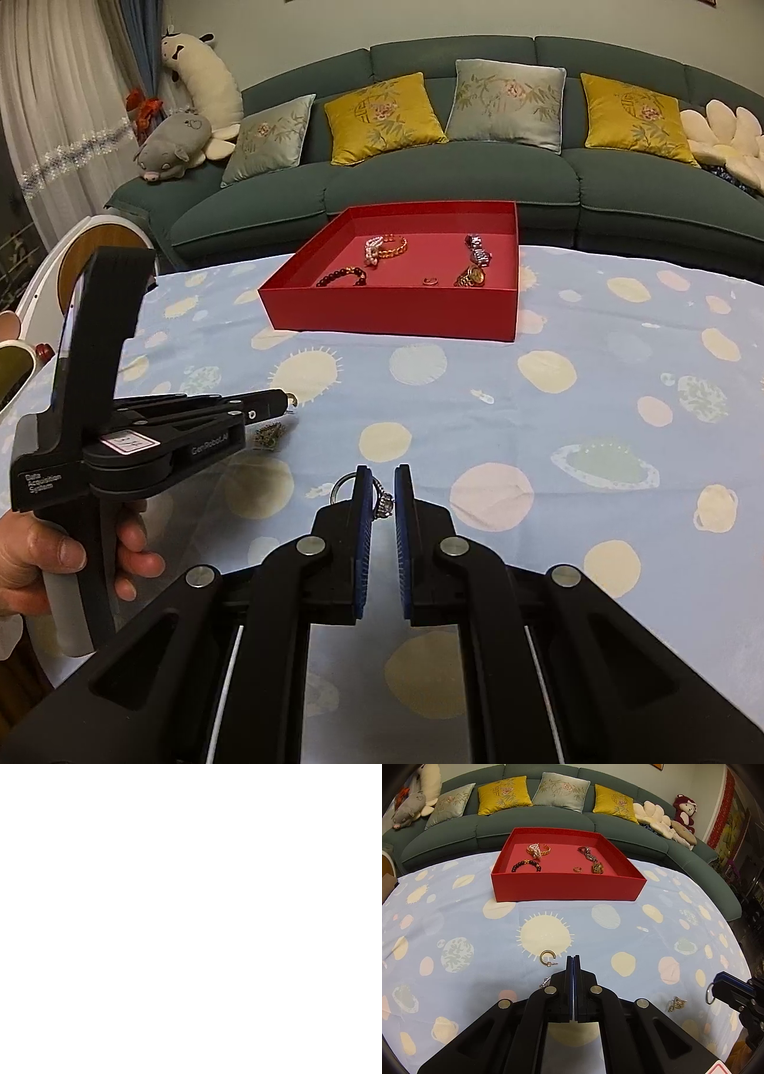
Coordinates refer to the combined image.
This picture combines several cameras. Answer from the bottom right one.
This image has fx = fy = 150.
- Are the camera and the gold earring at (x=547, y=958) separated by more than 0.38 m? Reply YES or NO.
- NO
- If I'm looking through this camera, how far away is the point at (x=543, y=999)?
- 0.069 m
- depth of the point at (x=583, y=1032)
- 0.114 m
- how far is the point at (x=606, y=910) from the point at (x=583, y=1032) in real life
- 0.172 m
- How far off is the gold earring at (x=547, y=958) from the point at (x=583, y=960)?
- 0.041 m
- I'd like to know the distance between the point at (x=541, y=855) and the point at (x=647, y=935).
- 0.275 m
- Can you tell if the point at (x=541, y=855) is more than 0.2 m away from the camera? Reply YES or NO.
- YES
- Which lies at a shorter distance from the camera: the point at (x=606, y=910) or the point at (x=463, y=994)?
- the point at (x=463, y=994)
